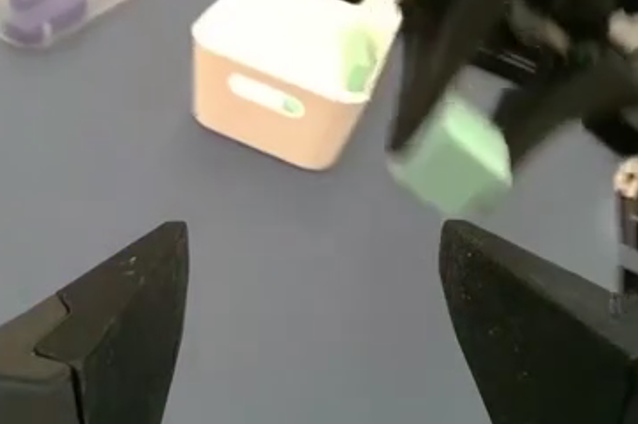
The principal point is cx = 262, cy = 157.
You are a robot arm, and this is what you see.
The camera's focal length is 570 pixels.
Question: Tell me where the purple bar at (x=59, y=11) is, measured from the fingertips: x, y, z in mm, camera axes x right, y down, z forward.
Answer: [-181, -142, 370]

